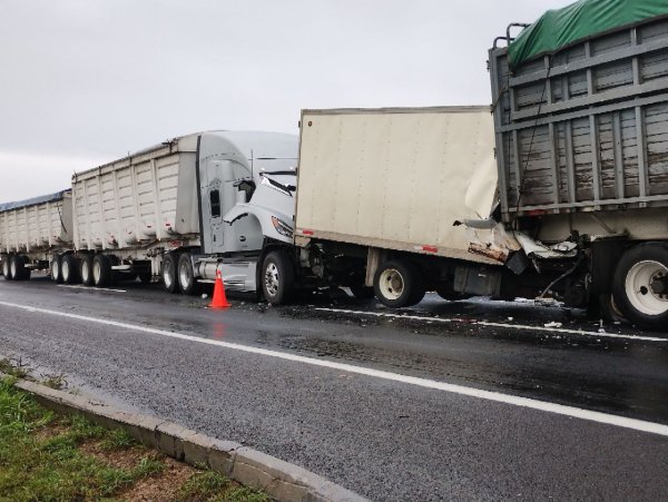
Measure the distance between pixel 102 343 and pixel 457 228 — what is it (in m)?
5.31

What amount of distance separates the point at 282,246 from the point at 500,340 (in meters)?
6.32

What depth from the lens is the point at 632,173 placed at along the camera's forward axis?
8.09m

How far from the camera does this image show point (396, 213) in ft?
35.9

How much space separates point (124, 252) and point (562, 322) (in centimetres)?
1460

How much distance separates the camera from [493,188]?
9.68m

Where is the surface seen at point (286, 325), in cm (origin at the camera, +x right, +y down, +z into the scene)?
(-71, 111, 998)

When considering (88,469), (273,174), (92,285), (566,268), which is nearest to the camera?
(88,469)

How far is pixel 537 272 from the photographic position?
9.40 meters

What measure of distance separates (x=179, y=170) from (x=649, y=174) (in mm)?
10964

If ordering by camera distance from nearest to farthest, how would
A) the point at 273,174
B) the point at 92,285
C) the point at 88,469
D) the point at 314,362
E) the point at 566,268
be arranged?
1. the point at 88,469
2. the point at 314,362
3. the point at 566,268
4. the point at 273,174
5. the point at 92,285

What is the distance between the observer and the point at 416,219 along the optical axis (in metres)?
10.6

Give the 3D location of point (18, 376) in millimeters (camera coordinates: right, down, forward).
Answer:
(-2989, 1191, 6344)

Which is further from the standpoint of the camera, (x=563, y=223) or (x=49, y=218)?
(x=49, y=218)

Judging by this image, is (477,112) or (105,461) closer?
(105,461)

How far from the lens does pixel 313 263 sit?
12.9 meters

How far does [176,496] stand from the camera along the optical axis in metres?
3.41

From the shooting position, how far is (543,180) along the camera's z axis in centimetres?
907

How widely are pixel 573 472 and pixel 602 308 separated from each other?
5633 mm

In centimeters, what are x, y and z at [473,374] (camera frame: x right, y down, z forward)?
(127, 112, 607)

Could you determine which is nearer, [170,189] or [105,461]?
[105,461]

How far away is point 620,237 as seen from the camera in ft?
27.7

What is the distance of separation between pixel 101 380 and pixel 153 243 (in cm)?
1182
